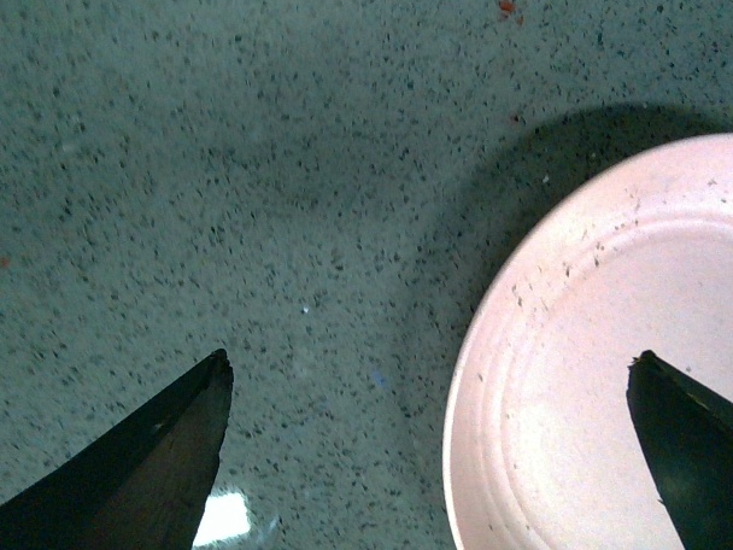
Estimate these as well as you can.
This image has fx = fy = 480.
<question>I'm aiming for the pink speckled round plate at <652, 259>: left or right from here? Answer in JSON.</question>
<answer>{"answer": "right"}</answer>
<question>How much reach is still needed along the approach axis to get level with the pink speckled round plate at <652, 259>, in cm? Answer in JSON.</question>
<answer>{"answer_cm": 9.7}</answer>
